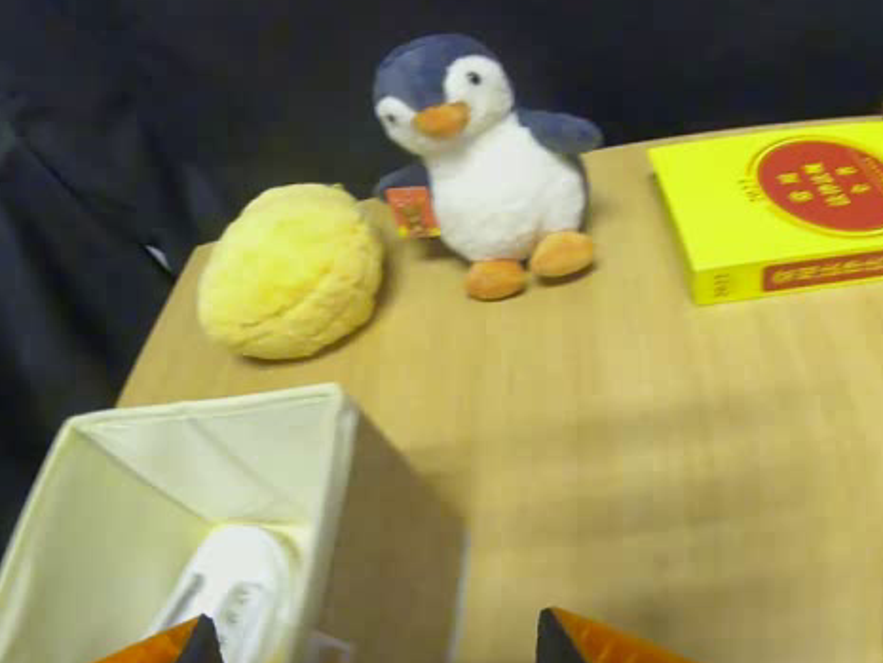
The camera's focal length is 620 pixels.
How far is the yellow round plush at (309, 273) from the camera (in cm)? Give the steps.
Actual span: about 14.8 cm
Edges: (200, 273), (386, 273)
Span in pixels = 386 - 200 = 186 px
Distance from the camera = focal length * actual span / span in pixels = 620 * 14.8 / 186 = 49.3 cm
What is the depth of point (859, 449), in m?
0.28
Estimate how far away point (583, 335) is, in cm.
42.5
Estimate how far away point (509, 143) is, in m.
0.41
